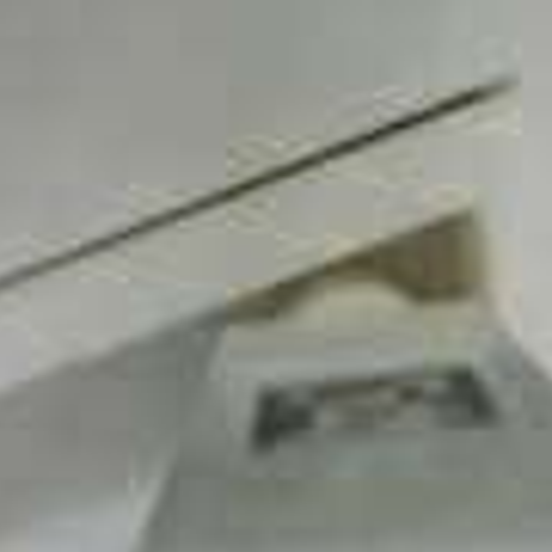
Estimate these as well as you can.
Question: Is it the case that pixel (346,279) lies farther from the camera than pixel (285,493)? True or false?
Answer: True

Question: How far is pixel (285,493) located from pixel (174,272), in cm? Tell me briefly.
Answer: Pixel (285,493) and pixel (174,272) sit about 5.5 centimeters from each other.

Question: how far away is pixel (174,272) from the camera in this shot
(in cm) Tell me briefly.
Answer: Along the camera's viewing axis, pixel (174,272) is 11.4 centimeters out.

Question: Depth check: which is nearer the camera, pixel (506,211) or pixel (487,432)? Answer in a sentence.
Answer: When pixel (506,211) and pixel (487,432) are compared by distance to the camera, the closer is pixel (487,432).

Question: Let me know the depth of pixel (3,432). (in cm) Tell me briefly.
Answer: Measured from the camera, pixel (3,432) is 14.3 centimeters away.

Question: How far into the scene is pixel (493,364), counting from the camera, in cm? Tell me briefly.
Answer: From the lens, pixel (493,364) is about 8.9 centimeters away.

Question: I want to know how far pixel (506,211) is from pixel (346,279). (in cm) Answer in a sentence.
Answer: A string stretched from pixel (506,211) to pixel (346,279) would measure 2.0 centimeters.

